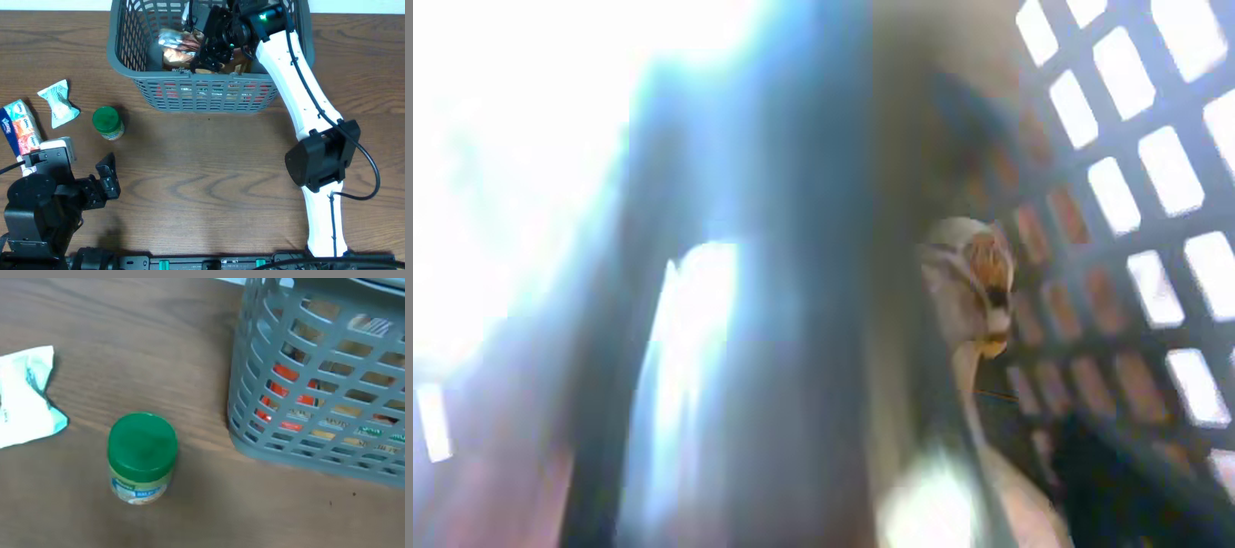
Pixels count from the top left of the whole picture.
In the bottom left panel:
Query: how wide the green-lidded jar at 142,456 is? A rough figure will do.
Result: Around 6 centimeters
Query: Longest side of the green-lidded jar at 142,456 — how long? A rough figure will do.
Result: Around 10 centimeters
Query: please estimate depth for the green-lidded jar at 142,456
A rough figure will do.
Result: Around 33 centimeters
